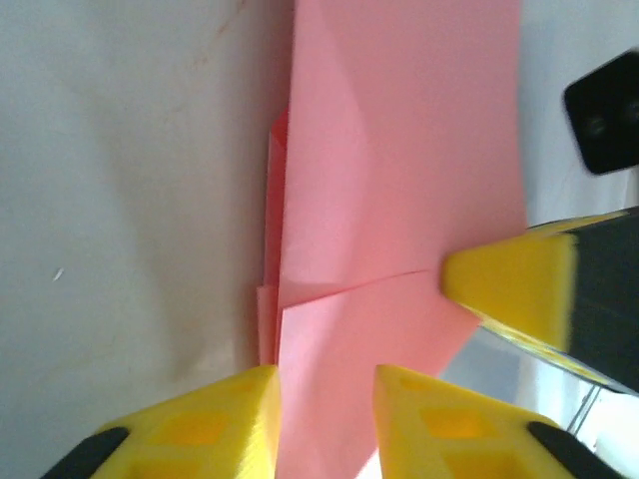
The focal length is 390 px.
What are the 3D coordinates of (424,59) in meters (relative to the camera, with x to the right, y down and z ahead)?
(0.038, -0.065, 0.141)

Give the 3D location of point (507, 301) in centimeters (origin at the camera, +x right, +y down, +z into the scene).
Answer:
(5.8, 2.0, 12.1)

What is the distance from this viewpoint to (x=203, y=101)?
0.090 metres

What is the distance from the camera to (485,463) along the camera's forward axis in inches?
2.28

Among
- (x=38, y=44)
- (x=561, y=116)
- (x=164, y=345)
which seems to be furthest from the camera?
(x=561, y=116)

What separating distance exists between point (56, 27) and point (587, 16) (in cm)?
33.4

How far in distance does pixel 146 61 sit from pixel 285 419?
9.9cm

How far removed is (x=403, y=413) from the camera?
67mm

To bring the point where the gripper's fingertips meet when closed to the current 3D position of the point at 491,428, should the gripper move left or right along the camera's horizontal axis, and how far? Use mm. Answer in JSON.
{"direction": "right", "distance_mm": 27}

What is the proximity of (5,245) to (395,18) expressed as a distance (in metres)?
0.124

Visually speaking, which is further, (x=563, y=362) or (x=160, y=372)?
(x=563, y=362)

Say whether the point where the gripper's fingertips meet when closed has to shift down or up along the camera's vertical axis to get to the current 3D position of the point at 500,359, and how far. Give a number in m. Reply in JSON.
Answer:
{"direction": "down", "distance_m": 0.044}

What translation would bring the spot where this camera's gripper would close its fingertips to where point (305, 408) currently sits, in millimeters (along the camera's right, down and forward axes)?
(-6, 17, 26)

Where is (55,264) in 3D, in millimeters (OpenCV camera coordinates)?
(-51, 5, 74)

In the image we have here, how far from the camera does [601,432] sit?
614 mm

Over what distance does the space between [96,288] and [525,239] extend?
0.118 m

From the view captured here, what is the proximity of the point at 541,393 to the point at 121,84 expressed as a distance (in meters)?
0.397

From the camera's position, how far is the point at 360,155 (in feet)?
0.403

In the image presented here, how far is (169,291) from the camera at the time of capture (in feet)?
0.298

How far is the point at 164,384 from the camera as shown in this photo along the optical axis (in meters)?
0.094

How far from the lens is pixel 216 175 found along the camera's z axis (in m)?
0.095

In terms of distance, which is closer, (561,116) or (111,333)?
(111,333)

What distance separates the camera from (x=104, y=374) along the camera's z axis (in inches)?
3.29

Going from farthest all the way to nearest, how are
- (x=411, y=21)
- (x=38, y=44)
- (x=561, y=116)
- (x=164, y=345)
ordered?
(x=561, y=116), (x=411, y=21), (x=164, y=345), (x=38, y=44)

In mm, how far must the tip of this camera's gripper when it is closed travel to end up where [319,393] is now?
32

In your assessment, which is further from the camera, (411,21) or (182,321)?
(411,21)

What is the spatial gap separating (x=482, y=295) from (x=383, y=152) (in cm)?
5.7
